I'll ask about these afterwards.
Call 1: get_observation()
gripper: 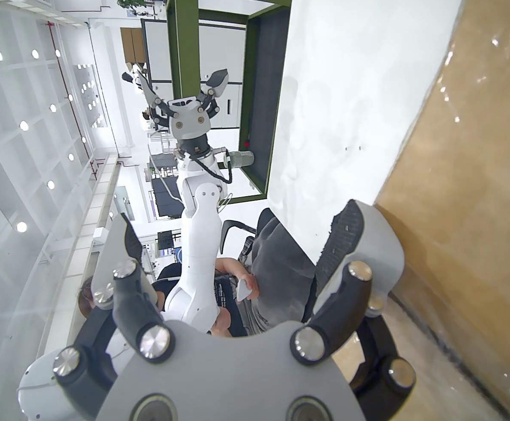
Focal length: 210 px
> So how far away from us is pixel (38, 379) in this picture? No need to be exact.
~0.3 m
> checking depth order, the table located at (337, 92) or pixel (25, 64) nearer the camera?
the table located at (337, 92)
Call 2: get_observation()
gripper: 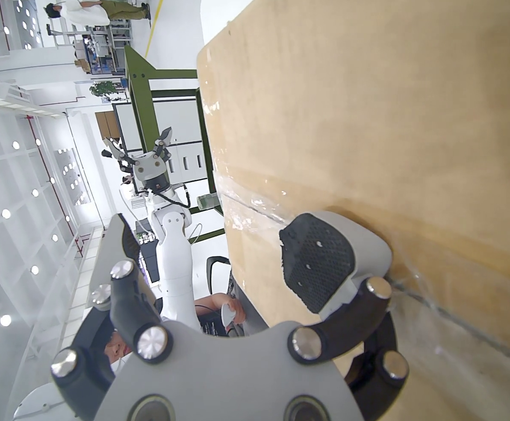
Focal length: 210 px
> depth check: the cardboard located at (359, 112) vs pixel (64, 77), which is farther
pixel (64, 77)
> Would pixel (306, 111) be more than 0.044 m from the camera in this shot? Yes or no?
yes
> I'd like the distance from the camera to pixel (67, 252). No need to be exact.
~5.3 m
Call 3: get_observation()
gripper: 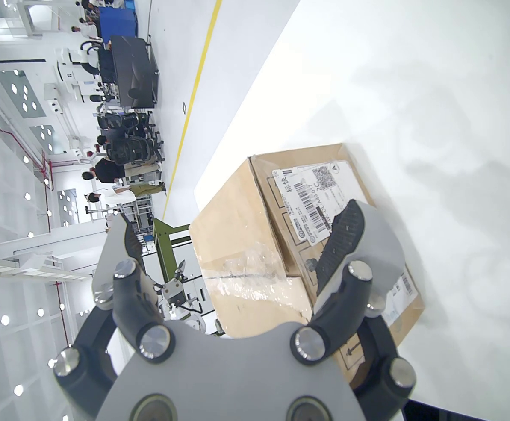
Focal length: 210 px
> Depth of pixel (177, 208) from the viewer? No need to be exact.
~3.8 m
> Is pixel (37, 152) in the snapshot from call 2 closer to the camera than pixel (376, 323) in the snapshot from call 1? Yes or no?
no
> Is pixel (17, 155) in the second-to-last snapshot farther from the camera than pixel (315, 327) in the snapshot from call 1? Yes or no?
yes
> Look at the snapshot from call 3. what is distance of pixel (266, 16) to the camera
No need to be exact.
~1.1 m
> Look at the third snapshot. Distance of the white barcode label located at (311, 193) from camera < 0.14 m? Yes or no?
no
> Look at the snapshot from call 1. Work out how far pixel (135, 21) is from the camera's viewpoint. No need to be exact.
~4.4 m
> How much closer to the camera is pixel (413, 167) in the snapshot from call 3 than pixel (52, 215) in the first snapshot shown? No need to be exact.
4.2 m
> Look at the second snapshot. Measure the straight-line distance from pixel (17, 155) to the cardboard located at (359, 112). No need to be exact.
~7.4 m
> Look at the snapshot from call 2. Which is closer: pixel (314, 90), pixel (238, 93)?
pixel (314, 90)
